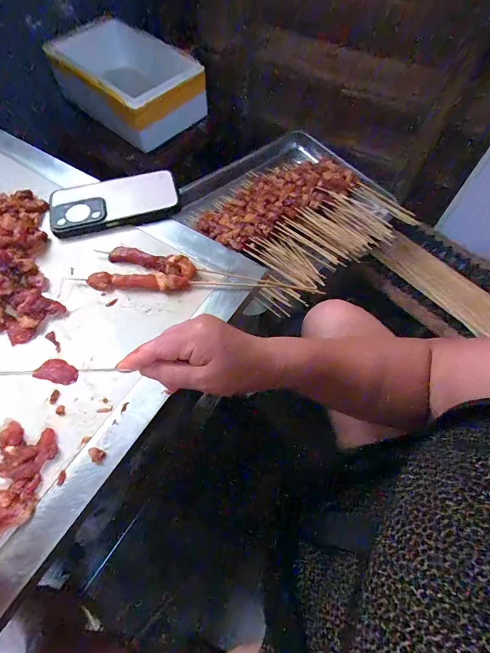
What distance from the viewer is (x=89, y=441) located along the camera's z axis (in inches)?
12.33

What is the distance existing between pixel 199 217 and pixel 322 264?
10.40 inches

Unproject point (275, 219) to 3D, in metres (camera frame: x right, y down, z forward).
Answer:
(0.061, -0.213, 0.650)

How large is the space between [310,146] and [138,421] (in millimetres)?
737

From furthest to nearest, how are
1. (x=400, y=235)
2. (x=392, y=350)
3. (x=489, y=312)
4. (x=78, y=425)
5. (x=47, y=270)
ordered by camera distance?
(x=400, y=235) → (x=489, y=312) → (x=47, y=270) → (x=392, y=350) → (x=78, y=425)

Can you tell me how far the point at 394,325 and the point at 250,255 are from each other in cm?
33.5

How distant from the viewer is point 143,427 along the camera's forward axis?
0.32 m

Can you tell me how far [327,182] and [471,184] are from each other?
11.20 inches

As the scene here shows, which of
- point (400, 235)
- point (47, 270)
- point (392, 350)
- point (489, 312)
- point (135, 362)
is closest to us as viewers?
point (135, 362)

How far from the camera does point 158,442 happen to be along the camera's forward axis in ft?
1.28

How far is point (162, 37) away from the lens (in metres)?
0.86

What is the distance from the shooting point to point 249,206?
2.186 ft

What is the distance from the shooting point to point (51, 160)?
487mm

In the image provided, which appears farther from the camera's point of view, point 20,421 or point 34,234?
point 34,234

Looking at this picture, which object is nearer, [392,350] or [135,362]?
[135,362]

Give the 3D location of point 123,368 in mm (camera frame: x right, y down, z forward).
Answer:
(-106, 37, 287)

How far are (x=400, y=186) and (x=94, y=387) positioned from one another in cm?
77.5

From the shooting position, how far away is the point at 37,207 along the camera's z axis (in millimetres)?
437

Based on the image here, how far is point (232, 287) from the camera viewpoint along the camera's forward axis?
0.39m

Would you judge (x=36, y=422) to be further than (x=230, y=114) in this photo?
No

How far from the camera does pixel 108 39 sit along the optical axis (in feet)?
3.10

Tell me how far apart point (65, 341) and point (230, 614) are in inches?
12.94

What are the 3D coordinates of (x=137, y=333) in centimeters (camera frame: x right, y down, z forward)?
(-12.2, 0.8, 37.0)
